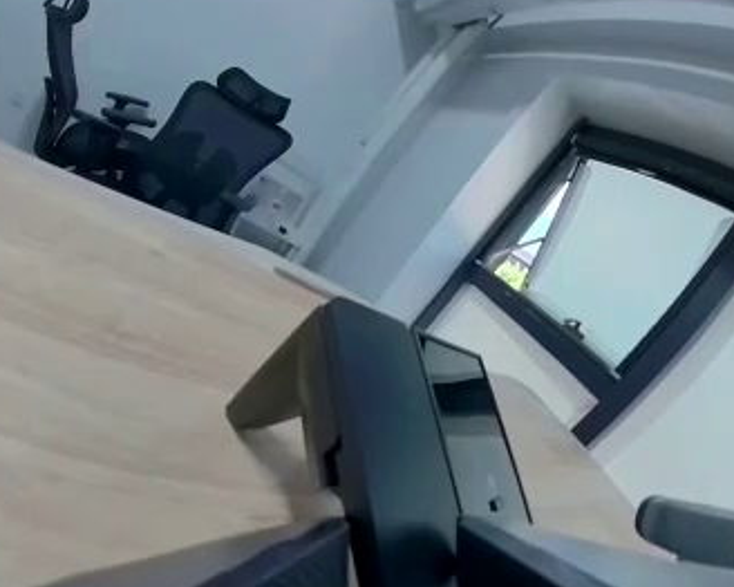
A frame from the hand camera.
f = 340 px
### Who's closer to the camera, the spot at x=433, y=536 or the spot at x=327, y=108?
The spot at x=433, y=536.

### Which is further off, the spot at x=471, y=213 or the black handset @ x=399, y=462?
The spot at x=471, y=213.

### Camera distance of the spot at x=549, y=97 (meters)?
1.236 metres.

